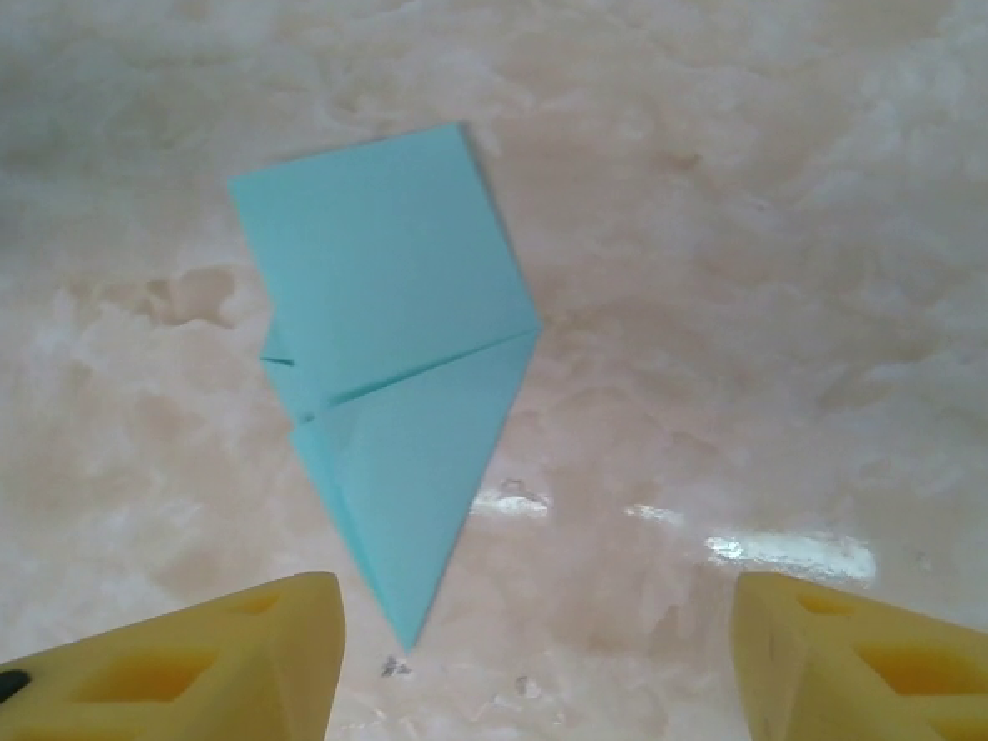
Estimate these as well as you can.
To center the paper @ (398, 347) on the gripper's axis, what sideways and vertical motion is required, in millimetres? You'd move 56 mm to the left and 42 mm down.
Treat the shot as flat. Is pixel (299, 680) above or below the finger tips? In the shot, pixel (299, 680) is below the finger tips.
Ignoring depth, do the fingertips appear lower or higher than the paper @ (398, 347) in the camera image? The fingertips are lower in the camera image.
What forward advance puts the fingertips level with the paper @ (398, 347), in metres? Looks like 0.18 m.
